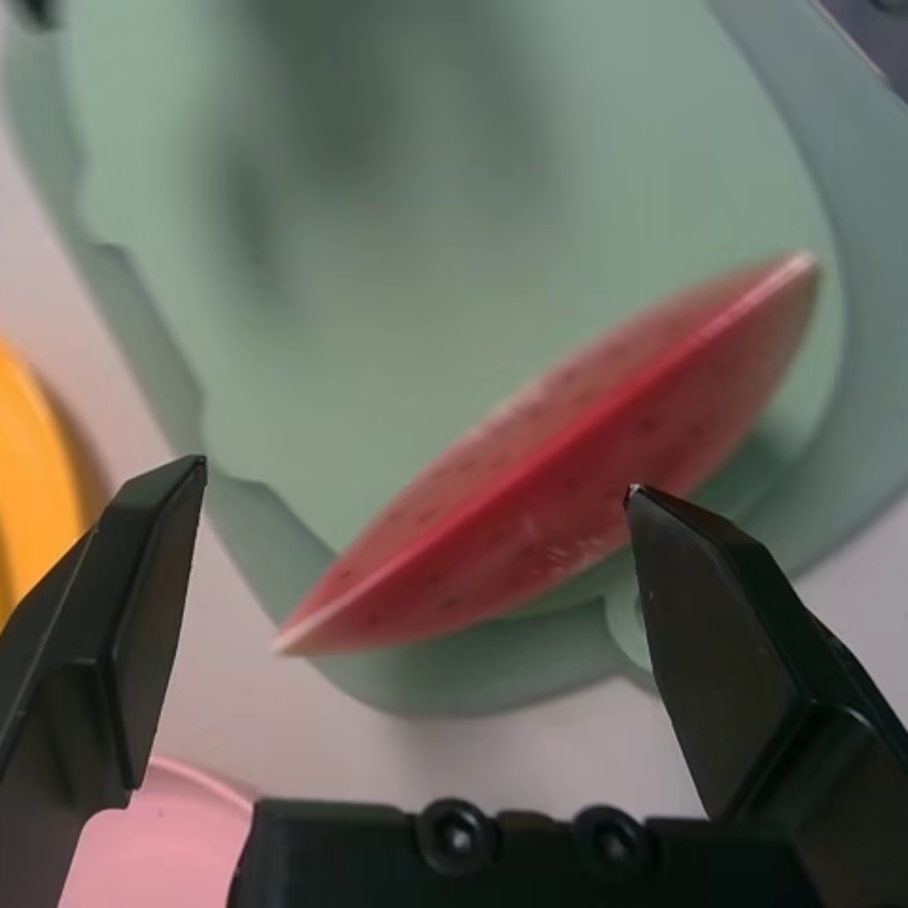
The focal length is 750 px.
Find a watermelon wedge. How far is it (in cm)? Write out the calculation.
Position in the image: (515, 509)
Endpoints: (323, 653), (818, 282)
Size in pixels = sqrt((818 - 323)^2 + (653 - 282)^2) = 619 px
True size: about 11.8 cm
Distance = focal length * true size / size in pixels = 750 * 11.8 / 619 = 14.3 cm
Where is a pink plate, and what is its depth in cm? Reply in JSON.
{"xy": [163, 852], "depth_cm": 25.0}
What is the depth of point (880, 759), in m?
0.07
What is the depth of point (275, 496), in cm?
24.5
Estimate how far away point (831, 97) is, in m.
0.18
